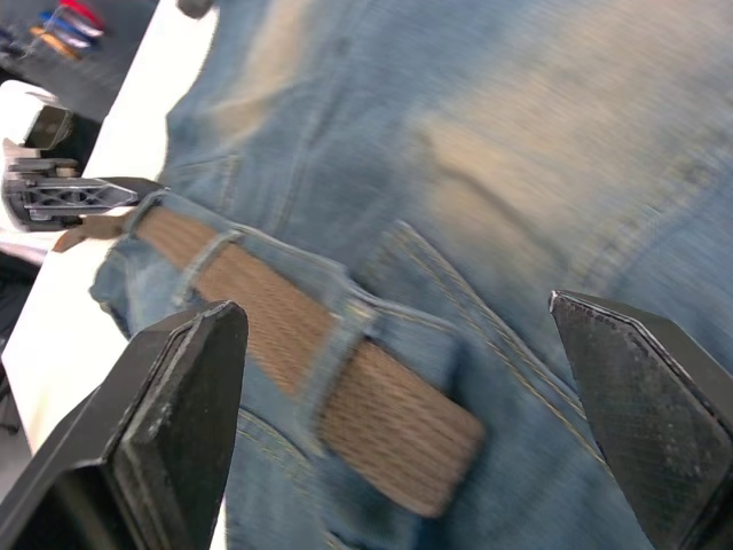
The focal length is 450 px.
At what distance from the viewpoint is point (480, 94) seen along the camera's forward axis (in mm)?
208

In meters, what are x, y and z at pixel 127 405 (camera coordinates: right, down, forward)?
(-0.032, 0.018, 0.060)

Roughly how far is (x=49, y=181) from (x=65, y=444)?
13.18 inches

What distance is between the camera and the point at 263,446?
0.191 m

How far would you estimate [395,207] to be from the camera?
21.3 cm

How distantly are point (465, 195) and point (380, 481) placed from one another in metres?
0.116

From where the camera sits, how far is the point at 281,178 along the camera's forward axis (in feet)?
0.907

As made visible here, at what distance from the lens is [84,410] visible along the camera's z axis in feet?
0.198

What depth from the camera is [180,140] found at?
38.3 cm

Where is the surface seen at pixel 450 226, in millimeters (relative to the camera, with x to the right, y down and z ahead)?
(35, -18, 189)

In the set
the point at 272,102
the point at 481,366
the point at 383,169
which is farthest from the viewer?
the point at 272,102

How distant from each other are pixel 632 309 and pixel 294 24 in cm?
33.3

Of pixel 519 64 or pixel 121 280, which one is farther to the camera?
pixel 121 280

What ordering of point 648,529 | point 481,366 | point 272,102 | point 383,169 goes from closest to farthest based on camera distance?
point 648,529
point 481,366
point 383,169
point 272,102

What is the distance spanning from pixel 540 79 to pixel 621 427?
160 mm

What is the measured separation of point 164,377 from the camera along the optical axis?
0.066 metres

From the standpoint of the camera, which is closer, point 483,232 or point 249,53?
point 483,232

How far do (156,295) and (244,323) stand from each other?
0.690 ft

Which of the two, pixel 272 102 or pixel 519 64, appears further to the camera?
pixel 272 102

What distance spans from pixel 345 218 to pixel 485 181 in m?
0.077

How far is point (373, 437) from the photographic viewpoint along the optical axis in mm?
144

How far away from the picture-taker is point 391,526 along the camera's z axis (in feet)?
0.463

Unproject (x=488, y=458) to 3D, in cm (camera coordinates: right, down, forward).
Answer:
(4.0, 6.1, 14.5)
